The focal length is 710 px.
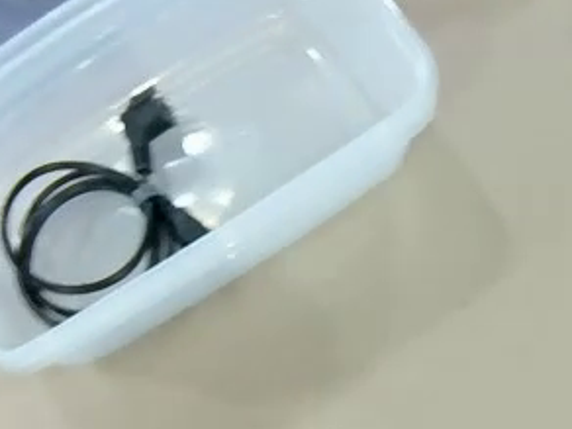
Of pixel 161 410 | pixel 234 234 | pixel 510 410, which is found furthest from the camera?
pixel 161 410

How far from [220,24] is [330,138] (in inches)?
4.91

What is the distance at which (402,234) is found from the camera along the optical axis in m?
0.498

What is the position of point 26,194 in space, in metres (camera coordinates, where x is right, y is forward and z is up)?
(-0.203, 0.533, 0.018)

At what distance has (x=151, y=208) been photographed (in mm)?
487

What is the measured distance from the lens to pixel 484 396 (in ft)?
1.475

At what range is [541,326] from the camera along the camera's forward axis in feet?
1.512

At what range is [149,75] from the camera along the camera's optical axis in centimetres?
54.2

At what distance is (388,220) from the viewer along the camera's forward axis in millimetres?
503

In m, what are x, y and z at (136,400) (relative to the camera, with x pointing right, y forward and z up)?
(-0.106, 0.481, -0.130)

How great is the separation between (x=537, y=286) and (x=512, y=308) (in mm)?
24

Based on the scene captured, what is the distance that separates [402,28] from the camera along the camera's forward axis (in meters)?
0.420

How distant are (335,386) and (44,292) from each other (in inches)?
8.85

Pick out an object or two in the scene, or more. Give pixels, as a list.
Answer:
- clear plastic bin (332, 169)

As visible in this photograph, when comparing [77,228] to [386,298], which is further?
[77,228]

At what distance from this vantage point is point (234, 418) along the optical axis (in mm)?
467

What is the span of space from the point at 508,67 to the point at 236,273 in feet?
0.875

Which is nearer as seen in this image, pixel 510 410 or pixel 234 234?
pixel 234 234
